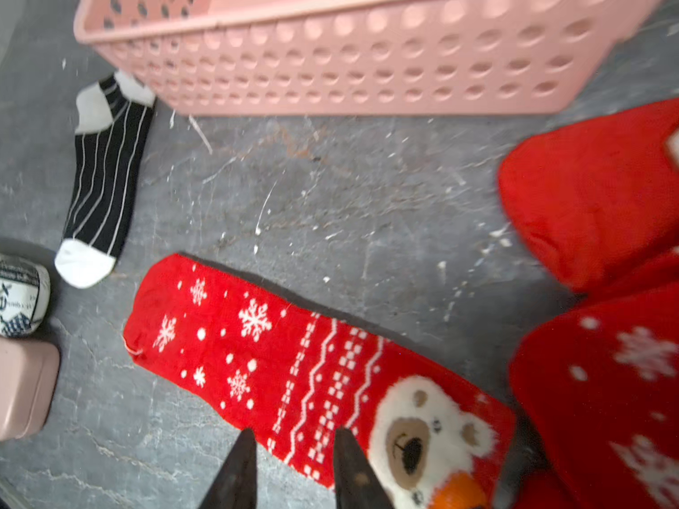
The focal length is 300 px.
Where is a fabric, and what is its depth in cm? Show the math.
Position in the image: (600, 200)
Edge pixels: (595, 118), (637, 264)
Size in pixels = sqrt((637 - 595)^2 + (264 - 118)^2) = 152 px
Real size ≈ 6.7 cm
Distance from the camera = focal length * real size / size in pixels = 300 * 6.7 / 152 = 13.2 cm
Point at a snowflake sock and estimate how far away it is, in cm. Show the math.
Position in the image: (296, 376)
Edge pixels: (136, 297), (494, 484)
Size in pixels = sqrt((494 - 136)^2 + (484 - 297)^2) = 404 px
Real size ≈ 23.4 cm
Distance from the camera = focal length * real size / size in pixels = 300 * 23.4 / 404 = 17.4 cm
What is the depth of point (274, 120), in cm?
21.6
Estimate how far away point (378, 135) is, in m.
0.187
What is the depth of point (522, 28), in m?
0.121
